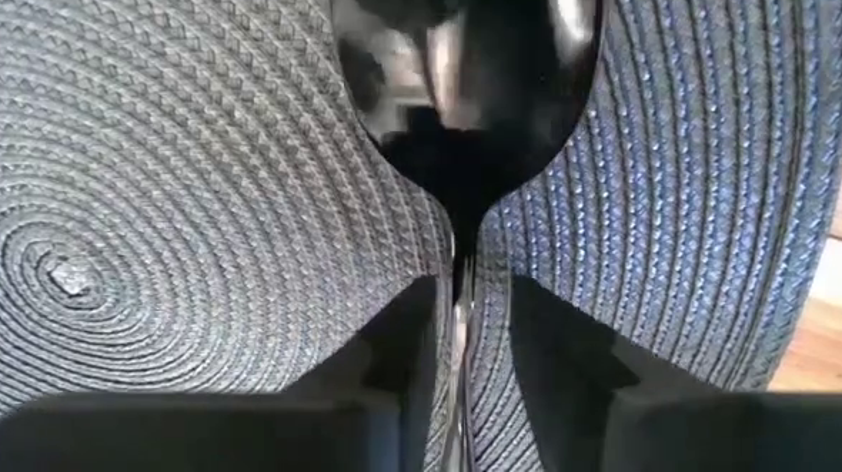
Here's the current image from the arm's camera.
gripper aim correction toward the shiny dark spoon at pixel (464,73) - Left 0.5 cm and up 5.1 cm.
